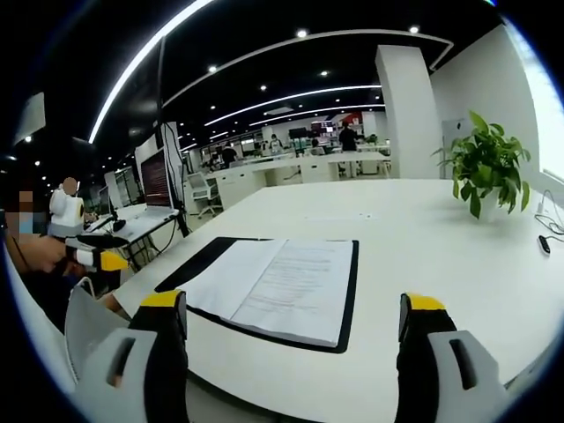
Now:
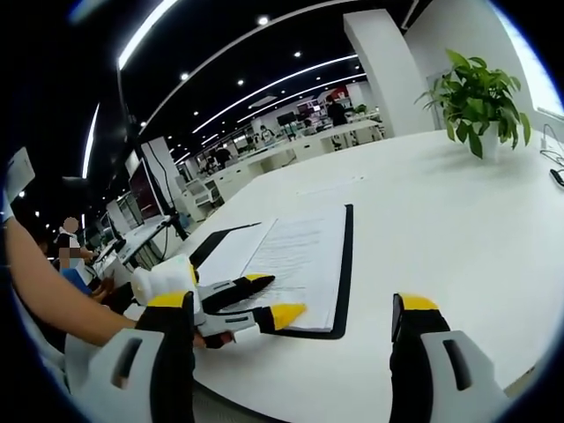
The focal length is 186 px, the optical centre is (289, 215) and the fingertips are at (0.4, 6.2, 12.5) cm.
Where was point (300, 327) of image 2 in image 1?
[308, 340]
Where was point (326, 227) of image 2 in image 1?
[335, 259]
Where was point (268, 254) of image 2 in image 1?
[279, 272]
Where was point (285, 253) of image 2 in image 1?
[296, 274]
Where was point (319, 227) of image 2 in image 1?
[328, 257]
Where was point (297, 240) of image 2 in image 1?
[307, 264]
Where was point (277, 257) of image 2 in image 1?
[288, 276]
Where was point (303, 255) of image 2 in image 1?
[313, 279]
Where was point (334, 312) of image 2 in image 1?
[339, 332]
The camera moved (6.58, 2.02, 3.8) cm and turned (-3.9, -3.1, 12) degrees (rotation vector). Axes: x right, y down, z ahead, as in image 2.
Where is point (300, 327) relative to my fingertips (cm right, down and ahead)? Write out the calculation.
In image 1: (308, 340)
Lens distortion: too large to triangulate
Estimated depth ≈ 19.7 cm
Right of the camera ≈ 1.4 cm
Down from the camera ≈ 13.6 cm
From the fingertips = (right, down, depth) − fingertips = (1.4, 13.6, 19.7) − (0.4, 6.2, 12.5) = (1.0, 7.4, 7.2) cm
Is that point where the fingertips would close? no
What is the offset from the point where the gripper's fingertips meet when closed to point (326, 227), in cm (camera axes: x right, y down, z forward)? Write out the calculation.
In image 1: (335, 259)
Lens distortion: small
Without the rotation = (335, 259) rotated by (3.9, 3.1, -12) degrees = (352, 235)
Disparity in x = 352 − 326 = 26 px
Pixels from centre = 352 − 289 = 63 px
Depth = (focal length × move right − pixels from centre × move ahead) / disparity = (186 × 6.58 − 63 × 3.8) / 26 = (1223.88 − 239.4) / 26 = 984.48 / 26 = 37.9 cm
Right of the camera ≈ 7.7 cm
Down from the camera ≈ 2.4 cm
From the fingertips = (right, down, depth) − fingertips = (7.7, 2.4, 37.9) − (0.4, 6.2, 12.5) = (7.3, -3.8, 25.4) cm
Is that point where the fingertips would close? no
